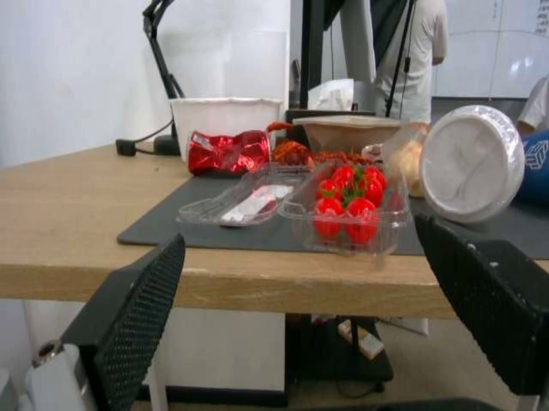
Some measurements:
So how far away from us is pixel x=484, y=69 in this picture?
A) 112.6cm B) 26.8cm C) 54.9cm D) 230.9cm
D) 230.9cm
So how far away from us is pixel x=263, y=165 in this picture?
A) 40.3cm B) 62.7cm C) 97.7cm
A) 40.3cm
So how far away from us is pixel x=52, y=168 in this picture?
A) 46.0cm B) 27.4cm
A) 46.0cm
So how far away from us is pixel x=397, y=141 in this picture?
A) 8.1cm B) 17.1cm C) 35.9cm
C) 35.9cm
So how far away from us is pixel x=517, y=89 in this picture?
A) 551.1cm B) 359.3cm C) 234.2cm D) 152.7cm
C) 234.2cm
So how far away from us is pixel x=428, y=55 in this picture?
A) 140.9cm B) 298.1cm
A) 140.9cm
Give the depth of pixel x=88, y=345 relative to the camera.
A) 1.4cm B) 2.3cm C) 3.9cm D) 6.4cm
D) 6.4cm
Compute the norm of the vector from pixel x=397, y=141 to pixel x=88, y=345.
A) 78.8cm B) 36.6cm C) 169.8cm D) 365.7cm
B) 36.6cm
